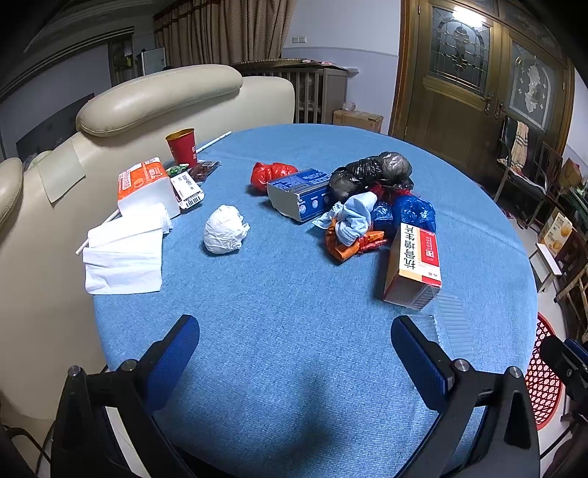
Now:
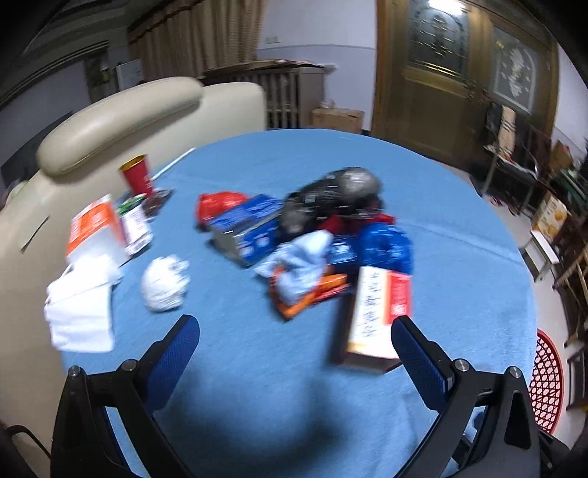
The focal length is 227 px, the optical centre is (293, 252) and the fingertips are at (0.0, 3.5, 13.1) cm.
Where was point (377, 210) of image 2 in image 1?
[409, 186]
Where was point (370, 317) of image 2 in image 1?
[409, 255]
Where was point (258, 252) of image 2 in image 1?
[310, 212]
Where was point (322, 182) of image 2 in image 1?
[365, 161]
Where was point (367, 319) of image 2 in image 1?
[408, 256]
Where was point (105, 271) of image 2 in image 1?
[160, 218]
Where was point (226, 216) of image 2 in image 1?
[283, 180]
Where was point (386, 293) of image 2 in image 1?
[419, 242]
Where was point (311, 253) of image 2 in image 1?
[362, 206]
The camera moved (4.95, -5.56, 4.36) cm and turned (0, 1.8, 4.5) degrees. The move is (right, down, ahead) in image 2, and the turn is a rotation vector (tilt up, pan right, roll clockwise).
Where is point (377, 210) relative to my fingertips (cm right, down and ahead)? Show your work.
Same point in image 1: (409, 186)
Lens distortion: too large to triangulate
Depth ≈ 22.5 cm
Right of the camera ≈ 8.8 cm
Down from the camera ≈ -4.5 cm
Offset = (right, down, depth) − fingertips = (8.8, -4.5, 22.5) − (0.0, 3.5, 13.1) = (8.8, -8.0, 9.4) cm
Between the fingers? no
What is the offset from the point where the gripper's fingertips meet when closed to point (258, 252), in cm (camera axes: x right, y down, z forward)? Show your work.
Same point in image 1: (310, 212)
Lens distortion: small
Without the rotation = (310, 212) rotated by (0, -1.8, -4.5) degrees = (300, 211)
Shift in x = 300 − 258 = 42 px
Pixels from centre = 300 − 293 = 7 px
Depth = (focal length × move right − pixels from centre × move ahead) / shift = (227 × 4.95 − 7 × 4.36) / 42 = (1123.65 − 30.52) / 42 = 1093.13 / 42 = 26.0 cm
Right of the camera = (x − centre x) × depth / focal length = (258 − 293) × 26.0 / 227 = -4.0 cm
Down from the camera = (y − centre y) × depth / focal length = (252 − 252) × 26.0 / 227 = 0.0 cm
Offset = (right, down, depth) − fingertips = (-4.0, 0.0, 26.0) − (0.0, 3.5, 13.1) = (-4.0, -3.5, 12.9) cm
Between the fingers? no
